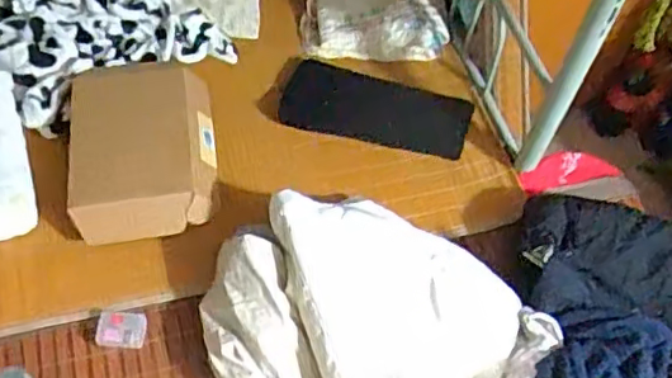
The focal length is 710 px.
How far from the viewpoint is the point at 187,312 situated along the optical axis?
1400 millimetres

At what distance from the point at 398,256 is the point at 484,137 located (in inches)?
16.30

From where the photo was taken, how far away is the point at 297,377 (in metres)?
1.25

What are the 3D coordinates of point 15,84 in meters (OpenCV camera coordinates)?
(-0.728, -0.238, 1.625)

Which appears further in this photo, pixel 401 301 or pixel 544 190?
pixel 544 190

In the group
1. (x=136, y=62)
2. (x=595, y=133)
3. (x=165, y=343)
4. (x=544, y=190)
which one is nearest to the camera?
(x=165, y=343)

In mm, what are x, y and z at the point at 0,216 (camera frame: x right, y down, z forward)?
(-688, 56, 1465)

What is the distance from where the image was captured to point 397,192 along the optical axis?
1569mm

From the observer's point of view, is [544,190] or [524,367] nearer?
[524,367]

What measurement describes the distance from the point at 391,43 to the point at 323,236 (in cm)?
58.0

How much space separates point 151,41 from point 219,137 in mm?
305

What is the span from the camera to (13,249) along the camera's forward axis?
1483 millimetres

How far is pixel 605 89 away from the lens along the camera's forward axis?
75.45 inches

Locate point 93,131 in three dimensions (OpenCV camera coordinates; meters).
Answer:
(-0.541, -0.129, 1.592)

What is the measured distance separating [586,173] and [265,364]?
2.611 feet

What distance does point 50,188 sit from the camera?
5.084 feet

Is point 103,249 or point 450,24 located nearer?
point 103,249

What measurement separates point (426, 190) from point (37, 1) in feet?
3.38

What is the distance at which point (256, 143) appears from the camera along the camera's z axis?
1641mm

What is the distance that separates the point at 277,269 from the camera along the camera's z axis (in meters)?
1.31

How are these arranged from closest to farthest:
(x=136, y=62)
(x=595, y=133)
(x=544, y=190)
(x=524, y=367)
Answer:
(x=524, y=367), (x=544, y=190), (x=136, y=62), (x=595, y=133)

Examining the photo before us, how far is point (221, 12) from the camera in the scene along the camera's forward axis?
1.73 m

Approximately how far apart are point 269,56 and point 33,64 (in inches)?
21.47
